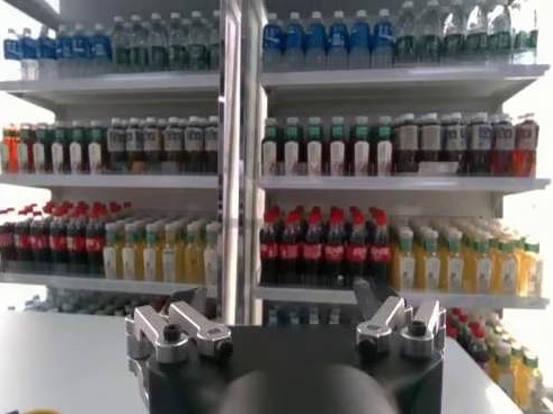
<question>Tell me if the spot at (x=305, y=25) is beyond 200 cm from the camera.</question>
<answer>No</answer>
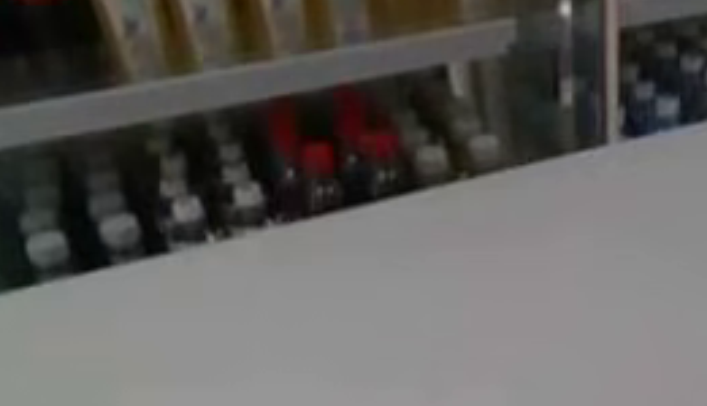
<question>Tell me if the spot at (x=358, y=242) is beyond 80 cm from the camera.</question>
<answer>No</answer>
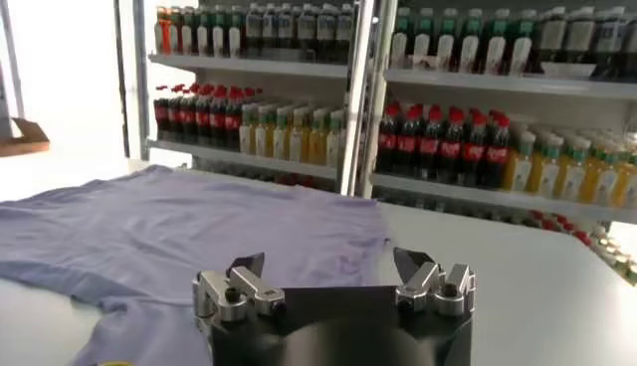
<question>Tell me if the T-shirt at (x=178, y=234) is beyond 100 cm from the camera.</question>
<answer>No</answer>
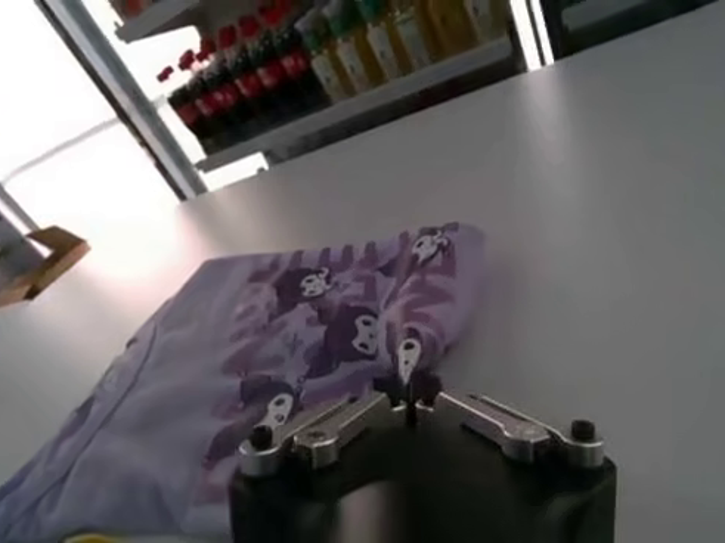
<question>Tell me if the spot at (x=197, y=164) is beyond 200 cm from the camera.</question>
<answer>No</answer>
